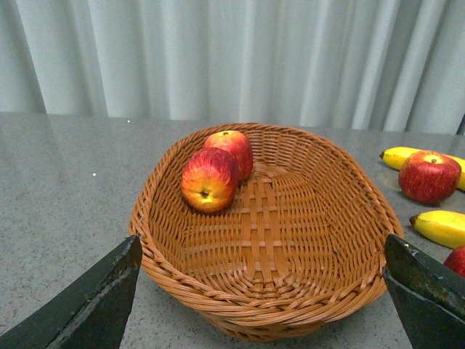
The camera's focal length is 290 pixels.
to point at the wicker basket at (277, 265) how must the gripper move in left right and up down Right: 3.4 cm and down: 13.8 cm.
Going 30 cm along the direction the fingers point: short of the wicker basket still? Answer yes or no. No.
Tell me the distance between the camera and the yellow banana at (443, 227). Roughly 31.9 cm.
Is the yellow banana at (443, 227) left or right of the gripper, and by how much? Right: 22.6 cm.
Distance between end-effector fingertips and the red apple at (229, 141)? Roughly 27.9 cm.
